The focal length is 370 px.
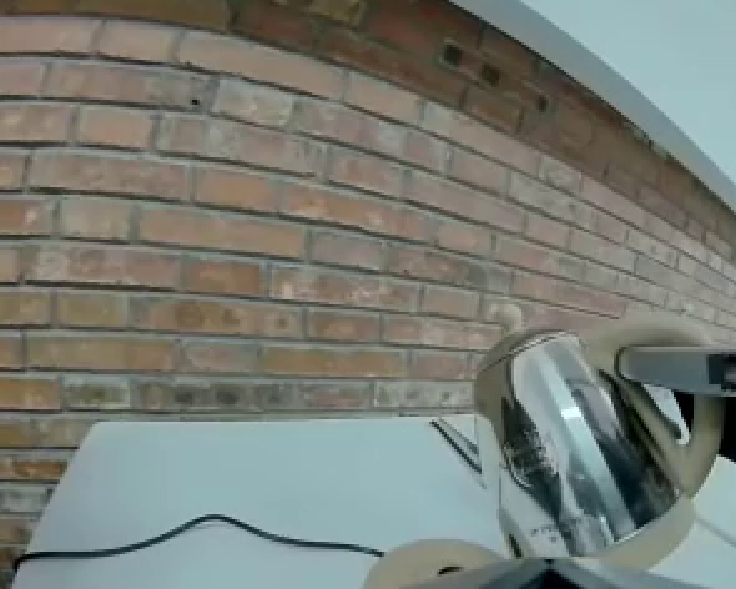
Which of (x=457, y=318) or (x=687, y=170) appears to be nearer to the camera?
(x=457, y=318)

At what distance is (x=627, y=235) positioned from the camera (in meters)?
0.769

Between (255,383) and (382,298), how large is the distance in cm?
24.3

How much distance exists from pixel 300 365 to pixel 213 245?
0.220 meters

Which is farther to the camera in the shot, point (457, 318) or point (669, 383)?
point (457, 318)

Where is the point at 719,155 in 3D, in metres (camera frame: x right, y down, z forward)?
(0.779, -0.392, 0.629)

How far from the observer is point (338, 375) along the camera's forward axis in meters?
0.658

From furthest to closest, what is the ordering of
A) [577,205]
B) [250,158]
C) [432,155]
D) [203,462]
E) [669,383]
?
[577,205], [432,155], [250,158], [203,462], [669,383]

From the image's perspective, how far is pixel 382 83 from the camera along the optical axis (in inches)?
23.76

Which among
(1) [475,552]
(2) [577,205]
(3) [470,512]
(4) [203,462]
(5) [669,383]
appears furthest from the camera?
(2) [577,205]

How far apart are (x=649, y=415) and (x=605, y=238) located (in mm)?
690

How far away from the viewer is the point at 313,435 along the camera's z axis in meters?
0.603

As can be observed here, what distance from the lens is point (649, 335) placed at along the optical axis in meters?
0.209

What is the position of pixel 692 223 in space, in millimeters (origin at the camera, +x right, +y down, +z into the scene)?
(897, -260, 825)

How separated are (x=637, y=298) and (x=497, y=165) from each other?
536 mm

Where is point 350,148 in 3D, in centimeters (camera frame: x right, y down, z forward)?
(-3.5, -22.2, 61.1)

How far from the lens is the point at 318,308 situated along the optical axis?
2.089ft

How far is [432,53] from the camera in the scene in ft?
1.995

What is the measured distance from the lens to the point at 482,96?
638mm

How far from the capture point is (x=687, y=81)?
22.41 inches

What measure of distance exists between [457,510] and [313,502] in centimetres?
17.8

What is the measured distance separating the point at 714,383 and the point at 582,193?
0.673 metres

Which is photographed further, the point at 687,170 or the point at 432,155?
the point at 687,170
